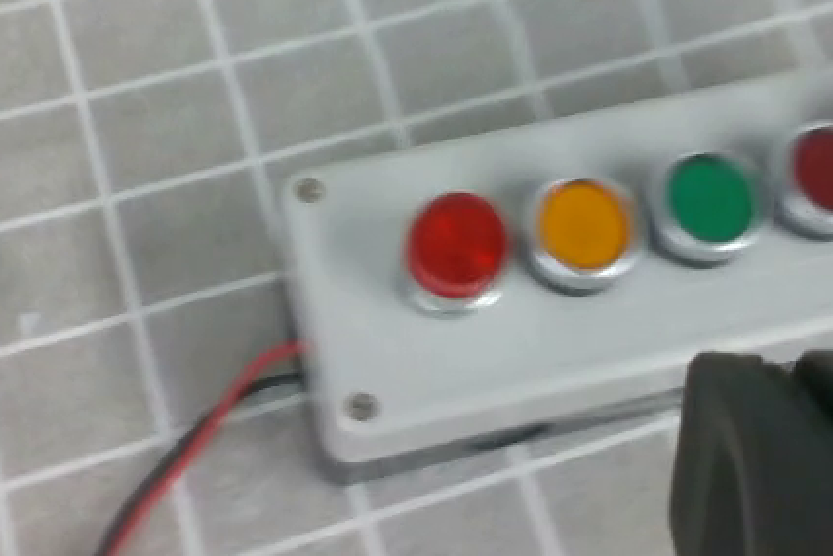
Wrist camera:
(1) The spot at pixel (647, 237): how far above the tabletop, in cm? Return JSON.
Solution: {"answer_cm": 6.7}
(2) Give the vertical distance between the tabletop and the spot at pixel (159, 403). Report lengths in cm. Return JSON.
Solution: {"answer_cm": 0.0}
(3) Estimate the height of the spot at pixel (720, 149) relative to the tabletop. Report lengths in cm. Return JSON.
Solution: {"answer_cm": 7.5}
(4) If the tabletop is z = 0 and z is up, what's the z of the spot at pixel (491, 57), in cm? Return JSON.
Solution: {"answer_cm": 0.0}
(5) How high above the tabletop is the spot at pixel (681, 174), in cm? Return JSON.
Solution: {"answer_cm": 7.6}
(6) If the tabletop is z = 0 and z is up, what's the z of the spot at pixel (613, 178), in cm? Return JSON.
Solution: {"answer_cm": 6.8}
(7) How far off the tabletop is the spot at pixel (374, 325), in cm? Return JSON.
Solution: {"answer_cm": 6.5}
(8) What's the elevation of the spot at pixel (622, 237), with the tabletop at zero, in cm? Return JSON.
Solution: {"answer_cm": 7.7}
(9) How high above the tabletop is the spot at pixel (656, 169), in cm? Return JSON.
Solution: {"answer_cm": 7.3}
